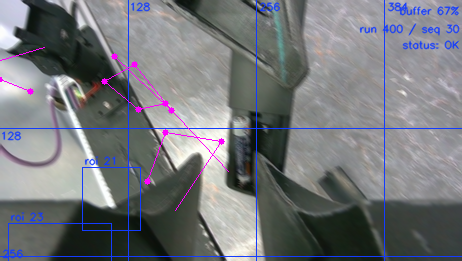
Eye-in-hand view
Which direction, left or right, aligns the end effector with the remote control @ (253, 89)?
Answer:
Going by the photo, right.
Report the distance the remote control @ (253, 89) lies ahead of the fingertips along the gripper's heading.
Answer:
2.1 centimetres or so.
